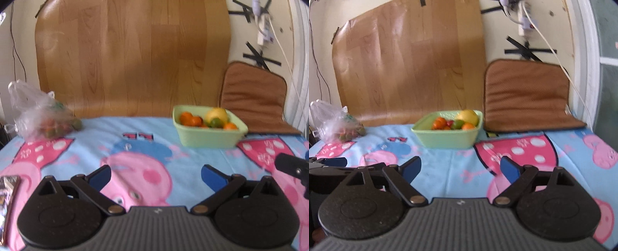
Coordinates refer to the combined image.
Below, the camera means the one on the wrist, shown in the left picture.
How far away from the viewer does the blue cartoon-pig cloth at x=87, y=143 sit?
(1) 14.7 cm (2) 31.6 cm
(2)
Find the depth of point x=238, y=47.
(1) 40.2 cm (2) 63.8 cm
(1)
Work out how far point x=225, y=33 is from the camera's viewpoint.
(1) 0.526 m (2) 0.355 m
(2)
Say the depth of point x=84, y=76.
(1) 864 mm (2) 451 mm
(2)
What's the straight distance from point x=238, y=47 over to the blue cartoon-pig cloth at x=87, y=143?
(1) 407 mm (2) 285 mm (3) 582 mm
(3)
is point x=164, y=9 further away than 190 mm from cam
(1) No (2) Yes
(2)
